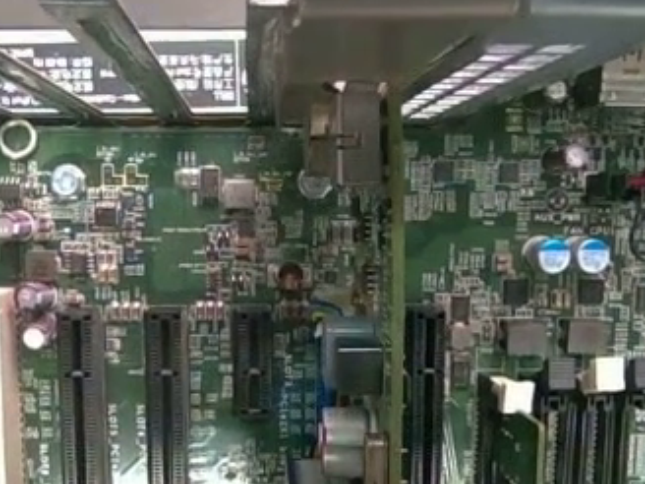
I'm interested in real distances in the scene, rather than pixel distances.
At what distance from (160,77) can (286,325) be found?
7.9 centimetres

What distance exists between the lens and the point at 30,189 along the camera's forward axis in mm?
180

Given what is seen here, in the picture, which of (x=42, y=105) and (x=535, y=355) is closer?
(x=42, y=105)

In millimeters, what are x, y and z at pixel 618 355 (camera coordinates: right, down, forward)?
(74, 28, 194)

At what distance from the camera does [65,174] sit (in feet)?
0.590

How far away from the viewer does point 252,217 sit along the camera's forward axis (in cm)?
18.5

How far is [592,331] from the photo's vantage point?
0.190 meters

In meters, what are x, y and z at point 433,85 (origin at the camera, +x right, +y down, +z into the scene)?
(0.017, -0.024, 0.125)

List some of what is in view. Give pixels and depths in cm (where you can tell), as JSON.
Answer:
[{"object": "motherboard", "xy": [168, 229], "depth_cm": 18.3}, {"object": "gpu", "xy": [388, 404]}]

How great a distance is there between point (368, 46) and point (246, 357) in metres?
0.106

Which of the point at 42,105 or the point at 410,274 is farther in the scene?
the point at 410,274

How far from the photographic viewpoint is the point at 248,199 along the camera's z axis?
0.183m

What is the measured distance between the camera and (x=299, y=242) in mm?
187

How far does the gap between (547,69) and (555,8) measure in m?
0.034

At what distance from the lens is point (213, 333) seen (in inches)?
7.30

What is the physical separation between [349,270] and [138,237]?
0.051m

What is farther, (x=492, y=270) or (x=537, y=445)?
(x=492, y=270)

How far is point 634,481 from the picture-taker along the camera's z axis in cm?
19.7
